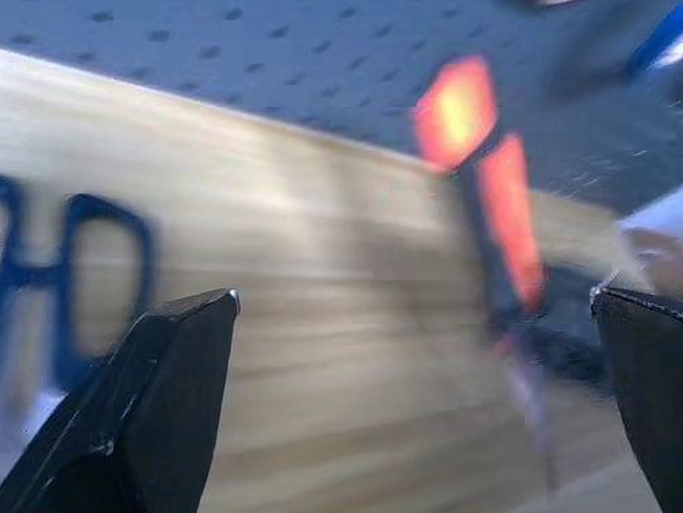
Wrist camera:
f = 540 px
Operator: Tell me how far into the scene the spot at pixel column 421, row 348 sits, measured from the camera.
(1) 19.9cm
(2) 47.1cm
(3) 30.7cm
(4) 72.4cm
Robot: (3)
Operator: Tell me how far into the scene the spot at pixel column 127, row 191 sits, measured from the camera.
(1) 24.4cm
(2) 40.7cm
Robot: (1)
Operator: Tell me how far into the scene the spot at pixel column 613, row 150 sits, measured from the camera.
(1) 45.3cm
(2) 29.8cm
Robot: (1)
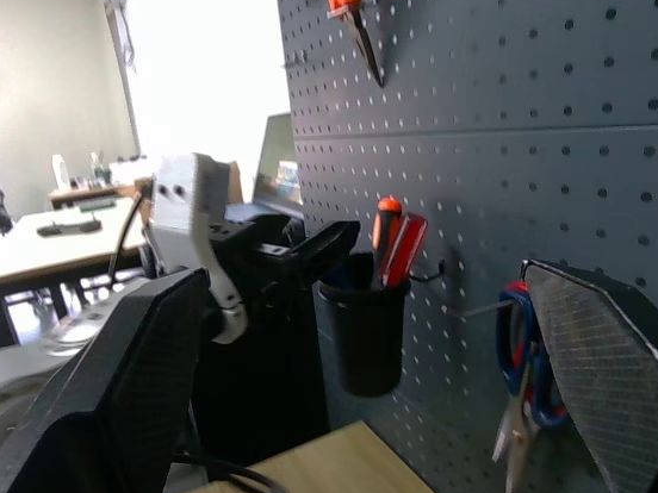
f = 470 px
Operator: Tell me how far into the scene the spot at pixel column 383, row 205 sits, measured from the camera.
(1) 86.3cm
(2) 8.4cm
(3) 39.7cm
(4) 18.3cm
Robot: (3)
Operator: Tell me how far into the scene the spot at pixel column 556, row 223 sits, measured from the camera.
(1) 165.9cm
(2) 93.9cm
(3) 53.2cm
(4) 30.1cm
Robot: (4)
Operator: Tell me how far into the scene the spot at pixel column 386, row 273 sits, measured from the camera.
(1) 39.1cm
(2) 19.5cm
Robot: (1)
